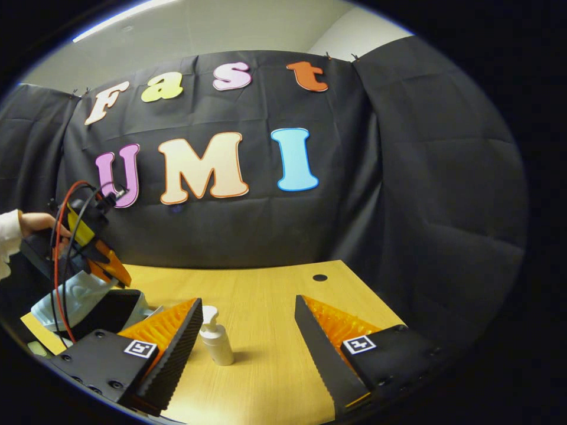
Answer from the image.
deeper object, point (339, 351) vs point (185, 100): Point (185, 100).
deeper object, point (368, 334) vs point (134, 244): Point (134, 244).
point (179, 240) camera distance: 0.730 m.
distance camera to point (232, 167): 0.759 m.
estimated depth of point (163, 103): 0.678 m.
